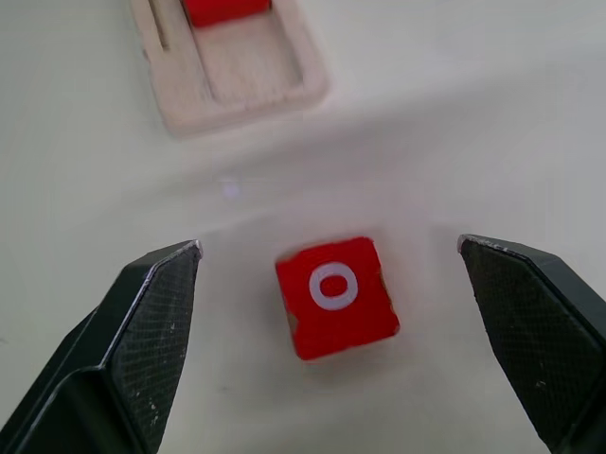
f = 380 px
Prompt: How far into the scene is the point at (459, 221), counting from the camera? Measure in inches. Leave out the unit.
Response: 4.5

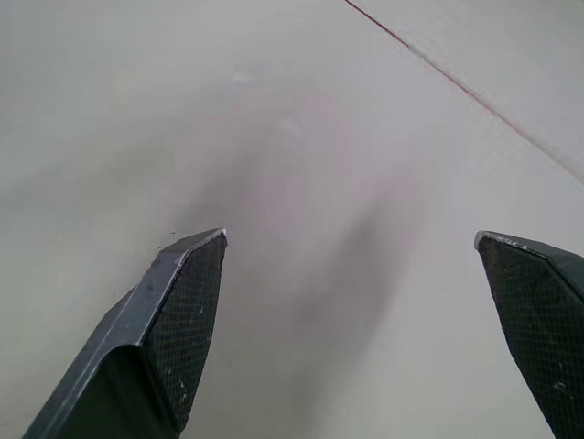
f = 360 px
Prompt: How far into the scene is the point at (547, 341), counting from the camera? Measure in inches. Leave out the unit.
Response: 2.7

